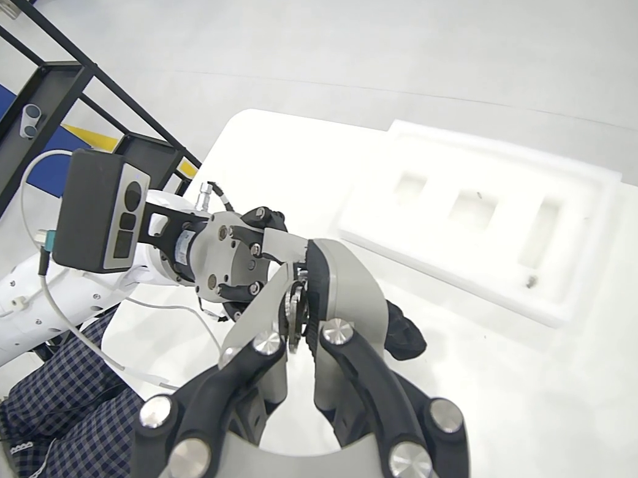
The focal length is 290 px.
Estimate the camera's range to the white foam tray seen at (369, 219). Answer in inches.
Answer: ~16.8 inches
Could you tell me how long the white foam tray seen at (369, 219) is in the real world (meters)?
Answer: ~0.332 meters
